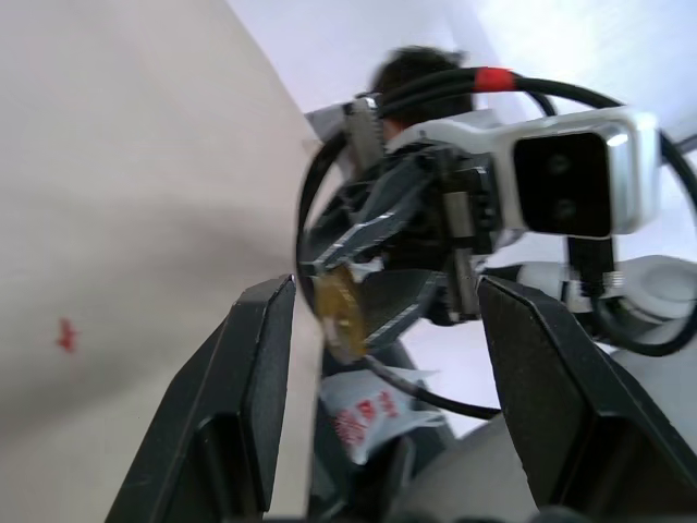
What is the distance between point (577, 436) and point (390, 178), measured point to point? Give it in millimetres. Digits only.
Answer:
90
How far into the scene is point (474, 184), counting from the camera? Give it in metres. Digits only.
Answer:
0.155
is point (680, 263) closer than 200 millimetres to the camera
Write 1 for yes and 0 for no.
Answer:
0
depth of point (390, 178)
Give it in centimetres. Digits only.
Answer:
13.4
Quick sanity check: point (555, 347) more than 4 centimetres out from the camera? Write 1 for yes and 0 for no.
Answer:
1
